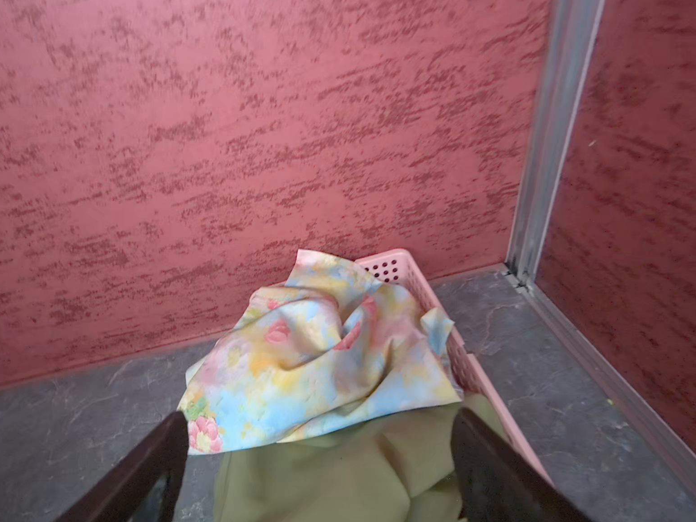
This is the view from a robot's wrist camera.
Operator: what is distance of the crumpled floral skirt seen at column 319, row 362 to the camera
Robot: It's 0.290 meters away.
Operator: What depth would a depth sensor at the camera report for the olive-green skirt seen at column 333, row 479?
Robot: About 0.241 meters.
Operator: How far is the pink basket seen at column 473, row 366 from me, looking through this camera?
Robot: I'd estimate 0.333 meters.
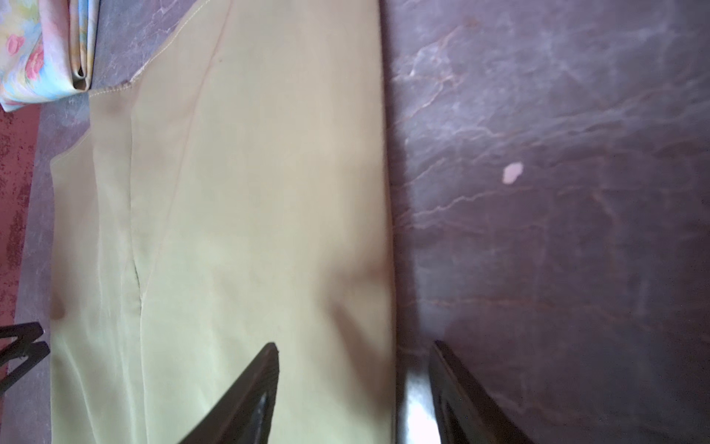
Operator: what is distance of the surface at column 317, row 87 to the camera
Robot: It's 0.121 meters away.
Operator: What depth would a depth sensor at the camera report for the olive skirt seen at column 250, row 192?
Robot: About 0.133 meters.
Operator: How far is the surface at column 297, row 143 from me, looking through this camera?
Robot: I'd estimate 0.122 meters.
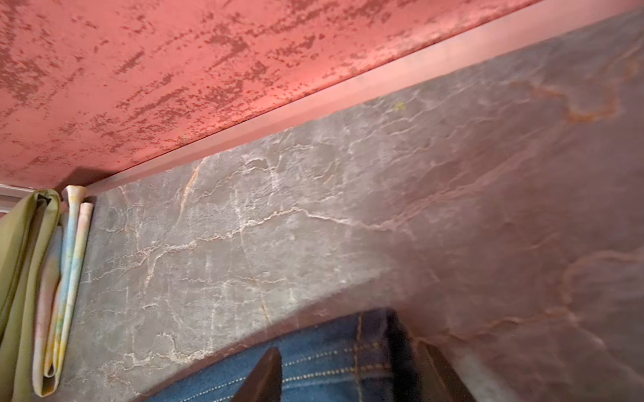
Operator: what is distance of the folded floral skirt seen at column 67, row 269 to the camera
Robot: It's 0.353 meters away.
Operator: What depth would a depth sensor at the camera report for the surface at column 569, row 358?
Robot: About 0.083 meters.
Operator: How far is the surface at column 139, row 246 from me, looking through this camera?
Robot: I'd estimate 0.280 meters.
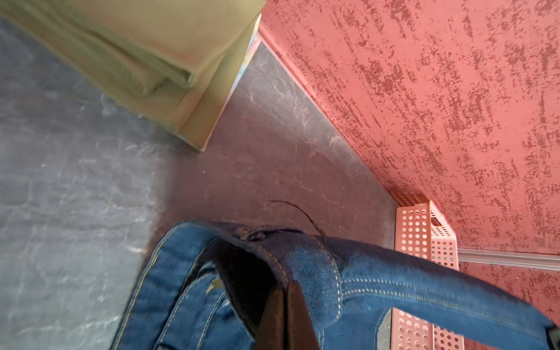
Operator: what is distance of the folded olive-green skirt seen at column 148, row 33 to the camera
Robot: It's 0.162 meters away.
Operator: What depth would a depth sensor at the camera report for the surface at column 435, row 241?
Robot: About 0.666 meters.
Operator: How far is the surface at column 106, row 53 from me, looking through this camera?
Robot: I'd estimate 0.157 meters.
